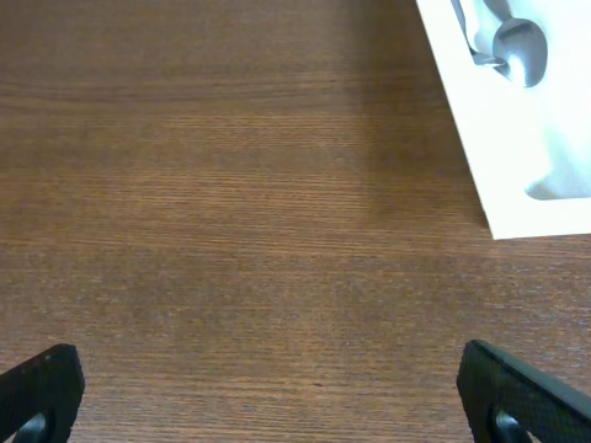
The TCP reaches the spoon seen at (520, 44) after a tool-frame translation of 15.7 cm to the right, 6.3 cm up and 20.6 cm forward.
